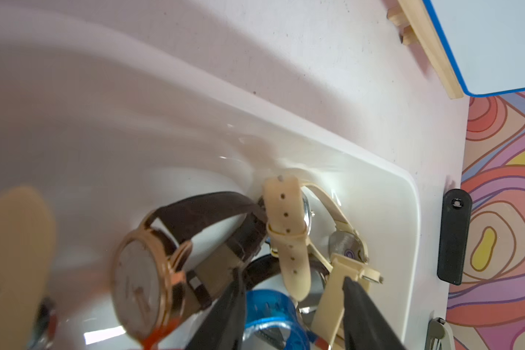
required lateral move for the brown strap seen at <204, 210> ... left
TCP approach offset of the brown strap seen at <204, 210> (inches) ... 0.8
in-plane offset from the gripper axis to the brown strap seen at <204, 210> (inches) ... 1.4 left, then 0.9 up
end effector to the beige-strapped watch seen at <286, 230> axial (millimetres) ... 16
